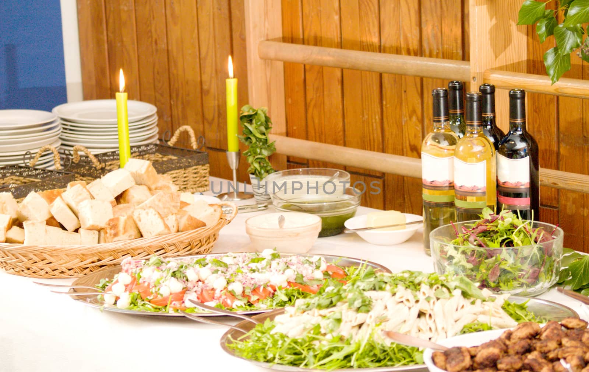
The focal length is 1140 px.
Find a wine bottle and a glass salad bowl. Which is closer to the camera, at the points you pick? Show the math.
Wine bottle: at (437, 169), depth ≈ 210.1 cm
Glass salad bowl: at (499, 259), depth ≈ 185.5 cm
Compare the depths: 185.5 < 210.1
Answer: glass salad bowl
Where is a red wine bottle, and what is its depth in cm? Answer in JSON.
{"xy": [518, 164], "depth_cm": 199.1}
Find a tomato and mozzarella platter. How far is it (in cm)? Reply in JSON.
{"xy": [219, 281], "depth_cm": 188.9}
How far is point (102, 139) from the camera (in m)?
3.004
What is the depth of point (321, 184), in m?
2.505
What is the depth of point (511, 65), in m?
2.356
